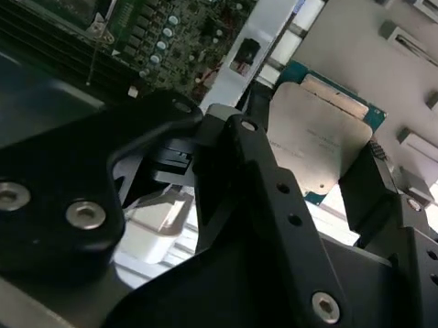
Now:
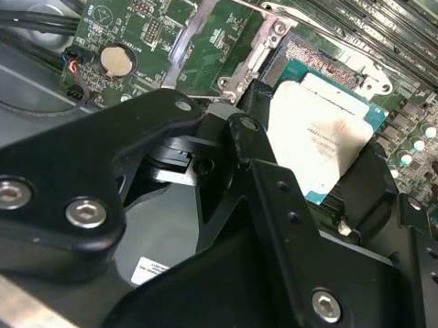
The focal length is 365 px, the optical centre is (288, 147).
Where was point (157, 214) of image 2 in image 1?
out of view
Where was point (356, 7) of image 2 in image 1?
out of view
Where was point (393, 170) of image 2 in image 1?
[155, 56]
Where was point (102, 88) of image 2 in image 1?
out of view
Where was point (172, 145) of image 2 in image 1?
moved
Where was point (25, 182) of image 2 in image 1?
on the gripper
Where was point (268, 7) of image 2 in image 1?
out of view
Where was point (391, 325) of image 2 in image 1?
on the gripper
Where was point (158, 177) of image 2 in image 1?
on the gripper
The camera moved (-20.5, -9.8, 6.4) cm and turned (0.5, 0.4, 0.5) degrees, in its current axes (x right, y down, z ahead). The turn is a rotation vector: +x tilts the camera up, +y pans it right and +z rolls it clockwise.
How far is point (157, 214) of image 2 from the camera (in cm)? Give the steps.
Match in image 1: out of view, so can't triangulate
Depth ≈ 21.1 cm
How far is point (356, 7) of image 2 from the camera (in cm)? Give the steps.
Match in image 1: out of view, so can't triangulate
Depth ≈ 22.2 cm
